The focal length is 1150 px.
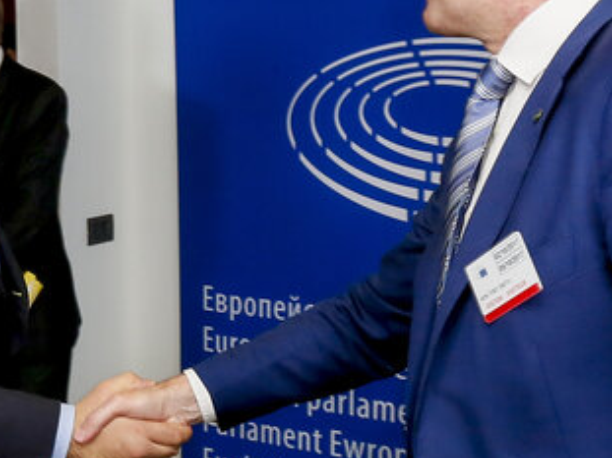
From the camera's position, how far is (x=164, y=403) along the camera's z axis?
2115 mm

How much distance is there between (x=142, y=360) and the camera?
148 inches

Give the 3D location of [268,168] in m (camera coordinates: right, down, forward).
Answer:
(-0.11, -0.18, 3.40)

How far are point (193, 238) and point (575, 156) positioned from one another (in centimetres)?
247

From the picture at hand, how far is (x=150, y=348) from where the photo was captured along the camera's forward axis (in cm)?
375

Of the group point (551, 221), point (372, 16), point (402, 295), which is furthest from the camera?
point (372, 16)

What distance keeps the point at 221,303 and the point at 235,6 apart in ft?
2.94

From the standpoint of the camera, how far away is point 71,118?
3.52 m

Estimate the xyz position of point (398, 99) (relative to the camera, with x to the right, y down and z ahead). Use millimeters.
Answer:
(250, -350, 3079)

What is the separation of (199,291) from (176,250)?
155mm

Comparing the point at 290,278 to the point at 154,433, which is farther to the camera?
the point at 290,278

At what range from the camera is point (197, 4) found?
3.49 meters

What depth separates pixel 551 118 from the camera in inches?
50.0

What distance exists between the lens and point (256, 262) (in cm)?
346

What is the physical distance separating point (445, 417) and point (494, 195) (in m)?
0.26

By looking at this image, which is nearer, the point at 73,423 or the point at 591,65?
the point at 591,65

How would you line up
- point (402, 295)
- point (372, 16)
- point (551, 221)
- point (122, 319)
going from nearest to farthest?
point (551, 221), point (402, 295), point (372, 16), point (122, 319)

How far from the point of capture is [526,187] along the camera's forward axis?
1262 mm

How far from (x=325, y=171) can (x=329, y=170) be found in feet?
0.05

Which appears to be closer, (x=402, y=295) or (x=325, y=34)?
(x=402, y=295)

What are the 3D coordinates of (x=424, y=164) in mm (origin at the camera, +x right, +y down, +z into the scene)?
(316, -173, 3043)

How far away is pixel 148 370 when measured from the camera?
3.76 meters

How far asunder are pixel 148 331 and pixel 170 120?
0.68 m
